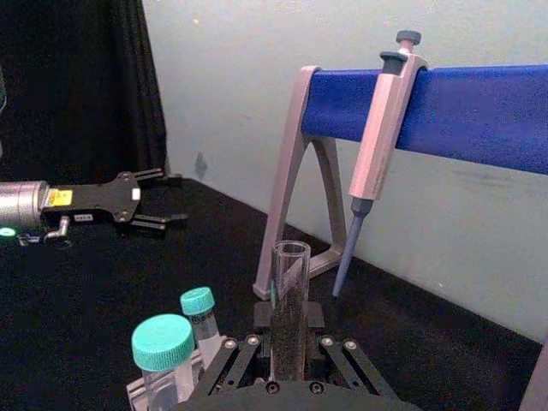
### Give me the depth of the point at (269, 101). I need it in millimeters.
Depth: 597 millimeters.

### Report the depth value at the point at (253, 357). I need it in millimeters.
127 millimeters, roughly.

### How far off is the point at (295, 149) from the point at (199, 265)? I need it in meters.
Around 0.242 meters, point to point.

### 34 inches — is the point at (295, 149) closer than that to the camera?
Yes.

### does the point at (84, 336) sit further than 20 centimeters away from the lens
Yes.

